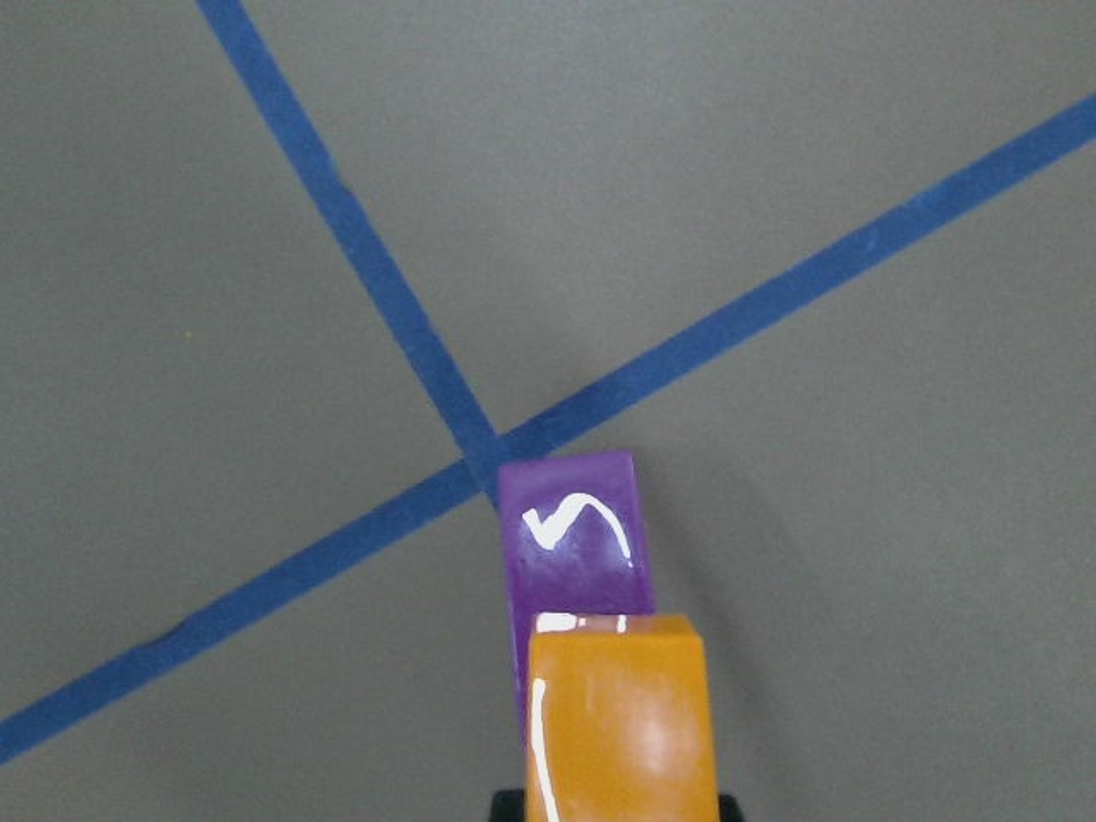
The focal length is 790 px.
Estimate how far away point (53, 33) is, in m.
0.21
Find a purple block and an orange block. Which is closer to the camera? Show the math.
Purple block: pixel (574, 531), depth ~ 17.4 cm
Orange block: pixel (617, 720), depth ~ 13.6 cm
Compare the depths: 13.6 < 17.4
Answer: orange block
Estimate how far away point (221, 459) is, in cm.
20.4
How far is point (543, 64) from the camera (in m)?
0.20
